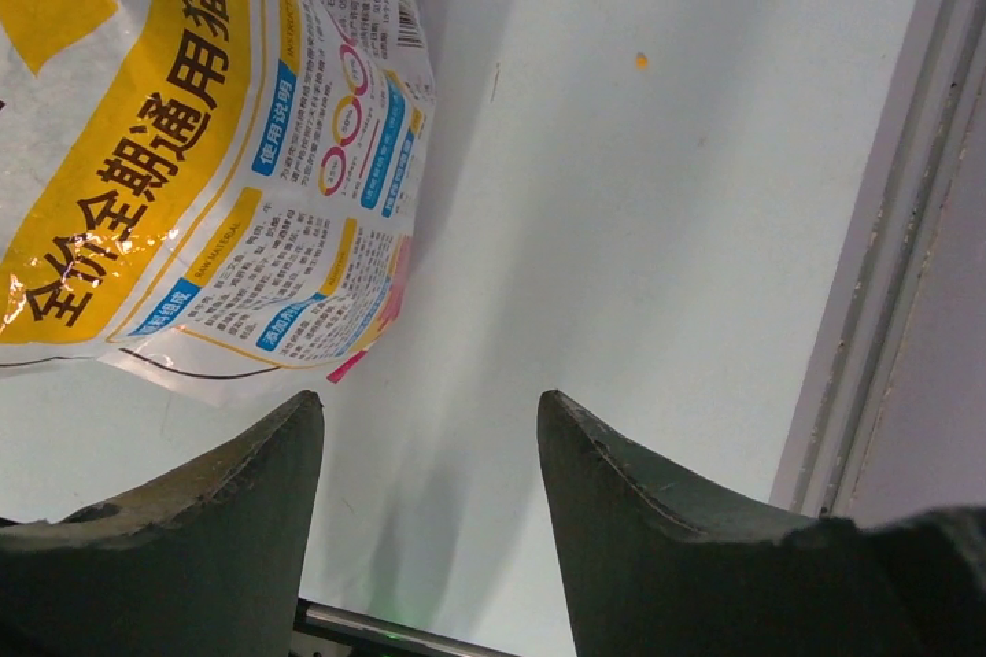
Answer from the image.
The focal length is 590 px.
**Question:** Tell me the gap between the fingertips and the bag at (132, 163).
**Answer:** 10.2 cm

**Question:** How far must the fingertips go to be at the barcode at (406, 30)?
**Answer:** 19.7 cm

